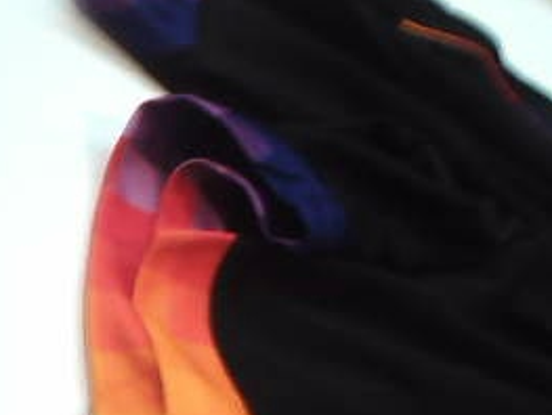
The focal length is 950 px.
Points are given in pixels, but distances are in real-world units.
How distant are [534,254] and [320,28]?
13.9 centimetres

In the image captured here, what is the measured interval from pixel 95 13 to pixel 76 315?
0.423 feet

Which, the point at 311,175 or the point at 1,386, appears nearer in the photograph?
the point at 1,386

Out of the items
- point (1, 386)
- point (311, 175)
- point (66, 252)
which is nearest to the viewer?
point (1, 386)

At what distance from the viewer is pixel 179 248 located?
0.292 metres

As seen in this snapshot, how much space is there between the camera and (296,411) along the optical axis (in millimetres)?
284

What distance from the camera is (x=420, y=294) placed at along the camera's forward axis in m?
0.333

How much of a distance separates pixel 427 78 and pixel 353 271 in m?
0.145

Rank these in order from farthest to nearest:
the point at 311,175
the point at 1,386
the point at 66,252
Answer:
the point at 311,175 > the point at 66,252 > the point at 1,386

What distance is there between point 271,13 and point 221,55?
0.056 m

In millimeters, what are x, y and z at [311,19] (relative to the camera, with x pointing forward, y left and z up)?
(427, -16, 84)

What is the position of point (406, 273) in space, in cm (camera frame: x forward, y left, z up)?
(34.0, -4.7, -2.4)

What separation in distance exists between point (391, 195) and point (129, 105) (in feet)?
0.329

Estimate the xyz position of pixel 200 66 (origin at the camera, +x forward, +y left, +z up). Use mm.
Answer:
(358, 27, 52)

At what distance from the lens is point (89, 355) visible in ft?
0.856

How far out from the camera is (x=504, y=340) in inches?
13.70

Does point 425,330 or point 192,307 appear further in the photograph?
point 425,330

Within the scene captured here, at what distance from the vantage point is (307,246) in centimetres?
31.3

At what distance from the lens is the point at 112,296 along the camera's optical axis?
10.78 inches

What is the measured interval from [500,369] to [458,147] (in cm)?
12.5

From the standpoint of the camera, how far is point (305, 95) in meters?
0.394

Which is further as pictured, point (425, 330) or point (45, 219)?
point (425, 330)

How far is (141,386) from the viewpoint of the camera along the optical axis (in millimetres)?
258
